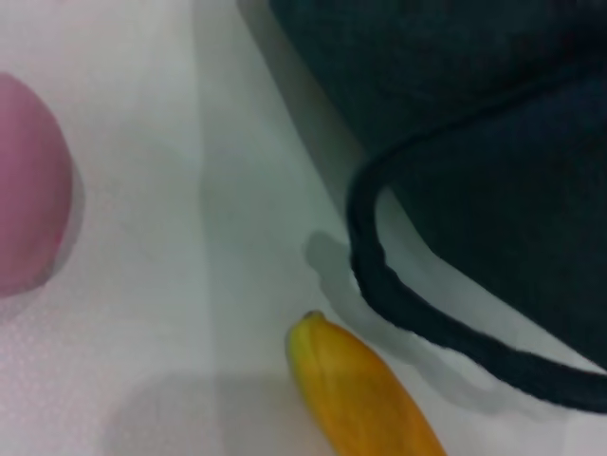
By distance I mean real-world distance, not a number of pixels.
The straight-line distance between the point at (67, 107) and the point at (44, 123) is 3.2 centimetres.
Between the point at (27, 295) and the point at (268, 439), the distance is 10.3 centimetres.
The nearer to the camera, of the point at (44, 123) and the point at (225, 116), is the point at (44, 123).
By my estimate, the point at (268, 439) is 22.5 centimetres from the camera.
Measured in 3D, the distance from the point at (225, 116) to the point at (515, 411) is 20.0 centimetres.
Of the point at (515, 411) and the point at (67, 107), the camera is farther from the point at (515, 411).
